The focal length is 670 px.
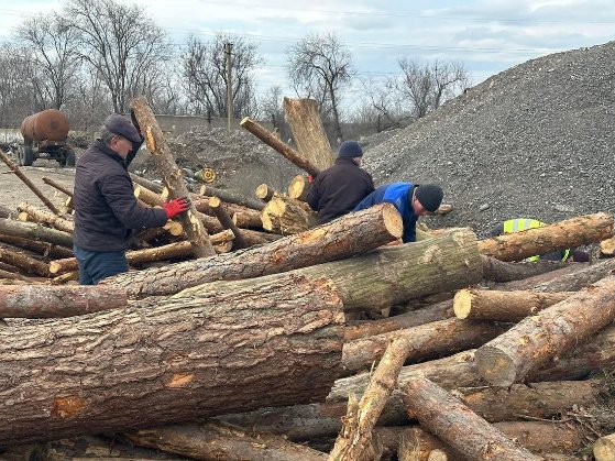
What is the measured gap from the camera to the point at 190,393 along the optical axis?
3.31 m

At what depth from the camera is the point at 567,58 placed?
17624 mm

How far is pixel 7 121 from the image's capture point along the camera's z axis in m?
47.3

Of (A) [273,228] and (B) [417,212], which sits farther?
(A) [273,228]

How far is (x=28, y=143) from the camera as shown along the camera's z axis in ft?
77.7

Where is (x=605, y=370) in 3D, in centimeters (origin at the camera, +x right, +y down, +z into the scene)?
(196, 92, 444)

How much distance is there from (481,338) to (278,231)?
11.2 ft

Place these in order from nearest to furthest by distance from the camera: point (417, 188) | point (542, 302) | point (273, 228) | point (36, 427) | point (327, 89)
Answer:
point (36, 427)
point (542, 302)
point (417, 188)
point (273, 228)
point (327, 89)

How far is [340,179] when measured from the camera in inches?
253

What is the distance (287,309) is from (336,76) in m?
45.5

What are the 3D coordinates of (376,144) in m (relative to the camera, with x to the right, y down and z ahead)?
(2.33, -2.88, 22.65)

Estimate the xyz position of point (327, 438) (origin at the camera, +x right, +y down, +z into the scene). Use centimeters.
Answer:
(11, 116, 377)

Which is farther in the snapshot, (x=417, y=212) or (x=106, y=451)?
(x=417, y=212)

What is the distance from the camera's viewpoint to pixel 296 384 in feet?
11.3

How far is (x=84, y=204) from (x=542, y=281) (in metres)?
3.86

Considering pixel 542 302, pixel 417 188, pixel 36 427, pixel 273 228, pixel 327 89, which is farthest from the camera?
pixel 327 89

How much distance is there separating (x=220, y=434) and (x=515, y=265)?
369 centimetres

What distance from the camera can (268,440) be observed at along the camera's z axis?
11.4 ft

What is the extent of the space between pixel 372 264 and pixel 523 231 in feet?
7.17

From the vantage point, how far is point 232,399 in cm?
341

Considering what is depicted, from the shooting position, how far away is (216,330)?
11.0 feet

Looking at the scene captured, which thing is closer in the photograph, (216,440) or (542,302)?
(216,440)

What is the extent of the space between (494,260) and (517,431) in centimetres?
235
